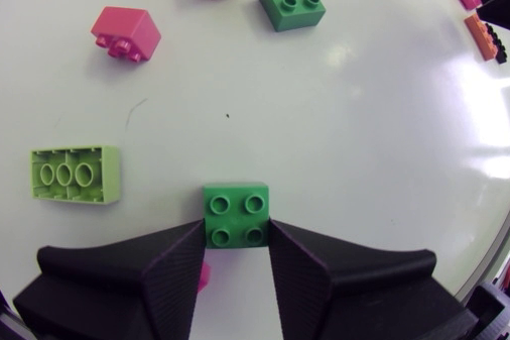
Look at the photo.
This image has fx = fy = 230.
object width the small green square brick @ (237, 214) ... 31 millimeters
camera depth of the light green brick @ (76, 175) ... 105 millimeters
